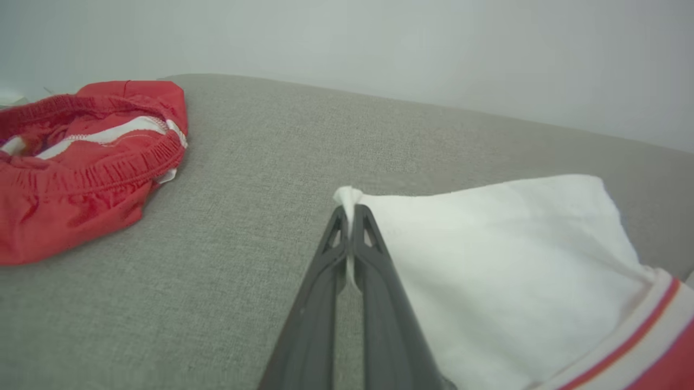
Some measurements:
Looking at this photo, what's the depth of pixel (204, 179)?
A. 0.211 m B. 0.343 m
A
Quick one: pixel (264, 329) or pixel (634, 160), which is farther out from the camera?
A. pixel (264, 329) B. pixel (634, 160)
B
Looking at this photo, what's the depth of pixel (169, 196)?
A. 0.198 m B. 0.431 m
A
